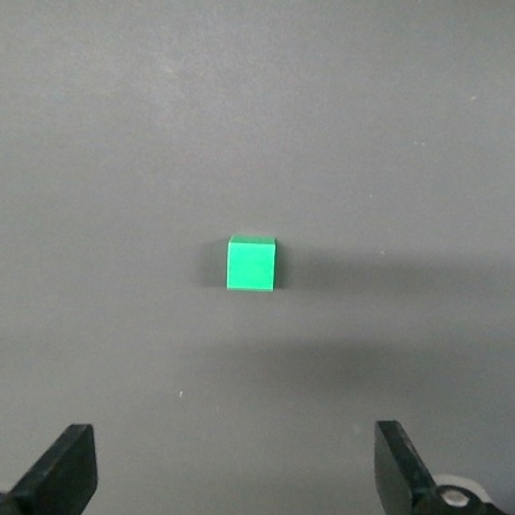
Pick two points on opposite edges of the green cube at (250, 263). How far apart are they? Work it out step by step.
True size ≈ 3.5 cm
Edges: (227, 262), (274, 264)
Size in pixels = √((274 - 227)² + (264 - 262)²) = 47 px
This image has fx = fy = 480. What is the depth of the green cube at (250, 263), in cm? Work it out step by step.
Distance = focal length × true size / size in pixels = 480 × 3.5 / 47 = 35.7 cm
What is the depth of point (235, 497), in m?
0.438
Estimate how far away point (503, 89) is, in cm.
36.0
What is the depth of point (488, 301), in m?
0.397
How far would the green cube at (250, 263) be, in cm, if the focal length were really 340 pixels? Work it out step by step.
Distance = focal length × true size / size in pixels = 340 × 3.5 / 47 = 25.3 cm
